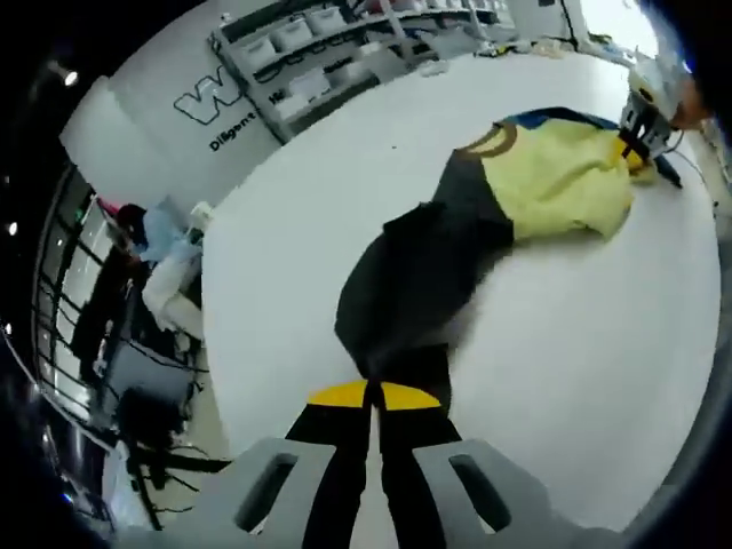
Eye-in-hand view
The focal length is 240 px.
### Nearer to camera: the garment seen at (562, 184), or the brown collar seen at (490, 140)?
garment

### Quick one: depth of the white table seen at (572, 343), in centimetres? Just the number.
13.5

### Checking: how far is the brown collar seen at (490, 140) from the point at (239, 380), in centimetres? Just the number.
49.8

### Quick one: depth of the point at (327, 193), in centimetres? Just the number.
40.3

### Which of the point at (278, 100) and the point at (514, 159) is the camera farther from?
point at (278, 100)

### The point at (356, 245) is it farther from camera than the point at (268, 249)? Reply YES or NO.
NO

